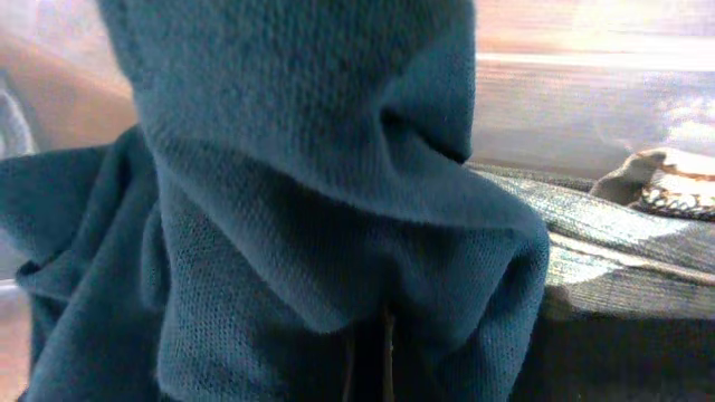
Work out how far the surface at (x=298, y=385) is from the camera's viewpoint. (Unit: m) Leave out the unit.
0.074
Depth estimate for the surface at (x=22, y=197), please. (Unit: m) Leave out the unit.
0.114
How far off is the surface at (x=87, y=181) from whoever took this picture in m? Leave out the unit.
0.125
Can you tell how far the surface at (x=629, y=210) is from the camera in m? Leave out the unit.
0.102
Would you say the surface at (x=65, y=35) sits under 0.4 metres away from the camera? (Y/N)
Y
